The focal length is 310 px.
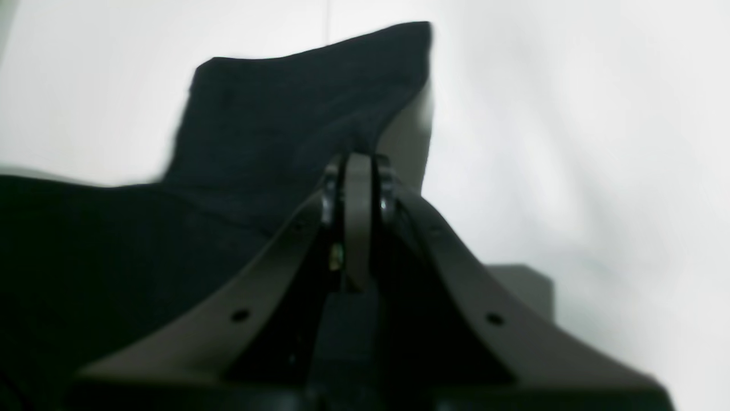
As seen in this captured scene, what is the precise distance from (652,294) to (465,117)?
142mm

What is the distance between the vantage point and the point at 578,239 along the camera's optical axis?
17.5 cm

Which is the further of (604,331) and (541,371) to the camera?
(604,331)

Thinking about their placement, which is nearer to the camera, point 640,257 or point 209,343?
point 209,343

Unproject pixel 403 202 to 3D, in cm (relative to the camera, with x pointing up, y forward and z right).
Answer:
(0.1, 9.4, 1.1)

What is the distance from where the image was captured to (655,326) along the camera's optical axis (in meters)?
0.16

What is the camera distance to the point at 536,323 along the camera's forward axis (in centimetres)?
5.6

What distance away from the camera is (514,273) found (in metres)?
0.18

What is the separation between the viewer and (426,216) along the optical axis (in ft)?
0.29

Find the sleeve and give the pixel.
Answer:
[274,115]

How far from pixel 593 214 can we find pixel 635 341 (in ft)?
0.23

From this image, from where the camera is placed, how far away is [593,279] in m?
0.17

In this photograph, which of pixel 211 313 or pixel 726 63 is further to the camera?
pixel 726 63

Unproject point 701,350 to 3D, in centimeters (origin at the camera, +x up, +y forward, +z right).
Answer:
(-7.5, 15.7, 17.3)

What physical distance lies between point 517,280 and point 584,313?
0.122 ft

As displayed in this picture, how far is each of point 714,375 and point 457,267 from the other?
19.3 cm

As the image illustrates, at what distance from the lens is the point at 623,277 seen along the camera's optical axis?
169 millimetres

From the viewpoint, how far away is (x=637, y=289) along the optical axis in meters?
0.17
